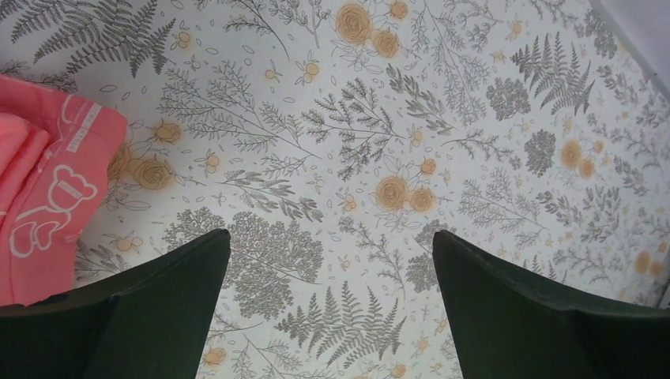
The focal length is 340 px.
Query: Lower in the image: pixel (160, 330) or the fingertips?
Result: In the image, pixel (160, 330) appears lower than the fingertips.
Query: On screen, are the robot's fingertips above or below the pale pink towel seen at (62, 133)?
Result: In the 2D image, the robot's fingertips are below the pale pink towel seen at (62, 133).
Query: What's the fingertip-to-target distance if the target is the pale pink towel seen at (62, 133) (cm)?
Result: Something like 21.3 cm.
